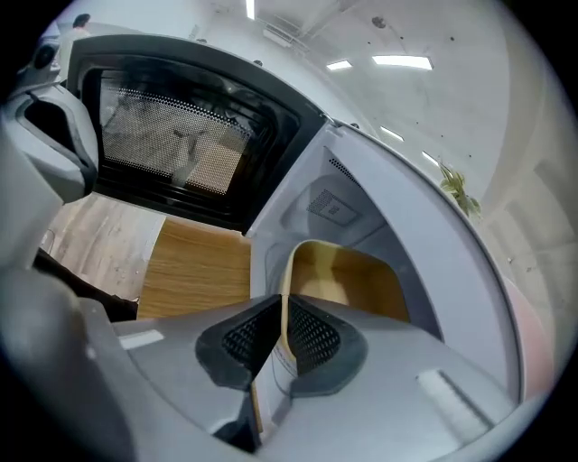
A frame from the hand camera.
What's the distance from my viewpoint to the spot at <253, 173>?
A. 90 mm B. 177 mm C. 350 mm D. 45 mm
B.
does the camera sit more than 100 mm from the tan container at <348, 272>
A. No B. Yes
B.
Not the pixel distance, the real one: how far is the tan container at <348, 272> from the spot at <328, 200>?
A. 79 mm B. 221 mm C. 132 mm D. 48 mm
C.
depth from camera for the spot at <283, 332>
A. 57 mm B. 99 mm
B.
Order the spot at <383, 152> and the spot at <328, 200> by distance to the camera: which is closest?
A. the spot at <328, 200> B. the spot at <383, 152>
B.
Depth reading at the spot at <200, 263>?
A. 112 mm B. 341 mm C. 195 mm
C.
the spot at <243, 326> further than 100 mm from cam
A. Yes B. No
B.
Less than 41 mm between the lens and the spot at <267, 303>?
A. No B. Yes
A.
